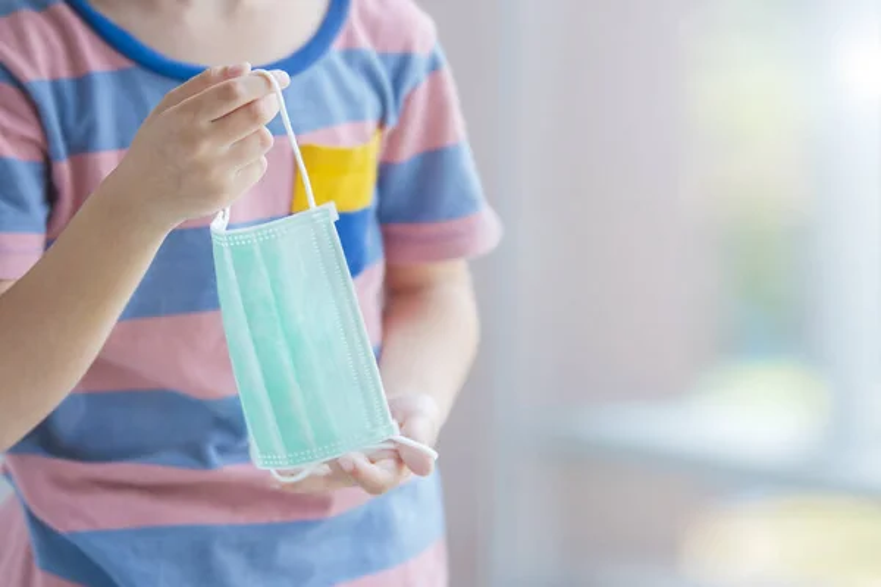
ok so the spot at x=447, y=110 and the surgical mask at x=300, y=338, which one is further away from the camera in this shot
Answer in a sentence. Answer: Of the spot at x=447, y=110 and the surgical mask at x=300, y=338, the more remote from the camera is the spot at x=447, y=110.
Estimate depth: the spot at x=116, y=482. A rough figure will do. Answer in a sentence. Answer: Seen from the camera, the spot at x=116, y=482 lies at a depth of 1097 millimetres.
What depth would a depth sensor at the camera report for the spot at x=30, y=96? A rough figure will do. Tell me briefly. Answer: The spot at x=30, y=96 sits 1038 millimetres from the camera.
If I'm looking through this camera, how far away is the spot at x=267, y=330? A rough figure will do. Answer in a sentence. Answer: As far as I can tell, the spot at x=267, y=330 is 1020 millimetres from the camera.
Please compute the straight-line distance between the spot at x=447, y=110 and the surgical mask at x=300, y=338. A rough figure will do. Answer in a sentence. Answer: The spot at x=447, y=110 and the surgical mask at x=300, y=338 are 263 millimetres apart.
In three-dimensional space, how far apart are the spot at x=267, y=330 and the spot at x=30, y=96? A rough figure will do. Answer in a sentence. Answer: distance from the spot at x=267, y=330 to the spot at x=30, y=96 is roughly 198 millimetres
